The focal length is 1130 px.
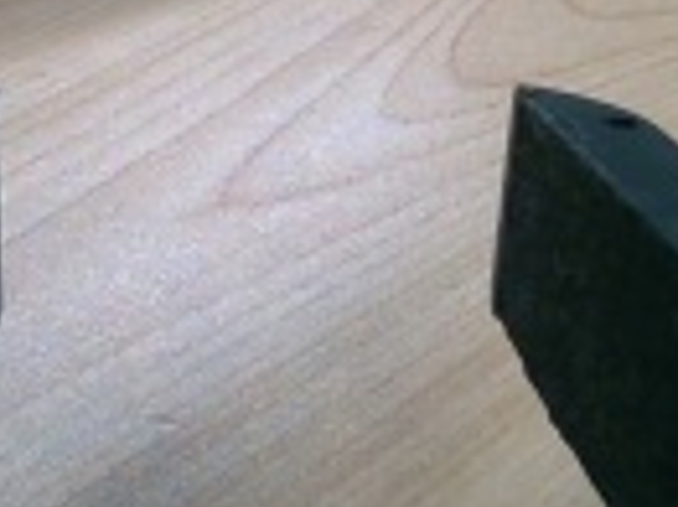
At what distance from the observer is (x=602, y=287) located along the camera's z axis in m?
0.088

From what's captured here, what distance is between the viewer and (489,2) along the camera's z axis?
19.0cm

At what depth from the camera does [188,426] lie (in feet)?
0.440

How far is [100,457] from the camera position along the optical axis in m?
0.129

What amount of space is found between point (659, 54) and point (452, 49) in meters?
0.036

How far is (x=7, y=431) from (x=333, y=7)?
0.088m

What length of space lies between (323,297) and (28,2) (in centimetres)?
6.5

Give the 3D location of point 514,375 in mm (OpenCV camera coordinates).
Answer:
(21, 15, 150)

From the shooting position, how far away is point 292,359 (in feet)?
0.469

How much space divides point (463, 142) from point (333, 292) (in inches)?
1.39

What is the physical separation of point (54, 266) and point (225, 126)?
34mm

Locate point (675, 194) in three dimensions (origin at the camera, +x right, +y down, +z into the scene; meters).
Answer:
(0.023, -0.005, 0.085)

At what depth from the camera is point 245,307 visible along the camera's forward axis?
0.476ft

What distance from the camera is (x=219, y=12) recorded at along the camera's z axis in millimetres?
173

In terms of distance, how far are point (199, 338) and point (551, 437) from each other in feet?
0.145

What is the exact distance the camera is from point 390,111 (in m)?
0.171

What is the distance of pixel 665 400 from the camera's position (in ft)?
0.264

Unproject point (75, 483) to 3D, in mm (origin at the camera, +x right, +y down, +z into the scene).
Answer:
(-30, 26, 126)
